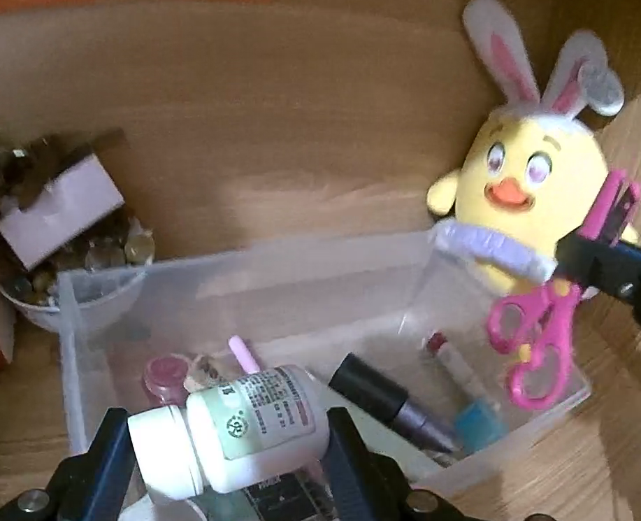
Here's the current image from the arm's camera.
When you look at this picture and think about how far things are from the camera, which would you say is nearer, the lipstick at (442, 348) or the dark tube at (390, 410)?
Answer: the dark tube
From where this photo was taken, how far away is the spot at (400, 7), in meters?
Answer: roughly 0.313 m
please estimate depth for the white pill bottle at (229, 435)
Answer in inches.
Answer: roughly 3.7 in
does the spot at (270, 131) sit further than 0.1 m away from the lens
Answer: yes
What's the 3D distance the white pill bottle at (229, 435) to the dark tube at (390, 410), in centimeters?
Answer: roughly 15.9 cm
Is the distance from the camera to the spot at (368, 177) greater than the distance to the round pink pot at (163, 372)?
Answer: yes
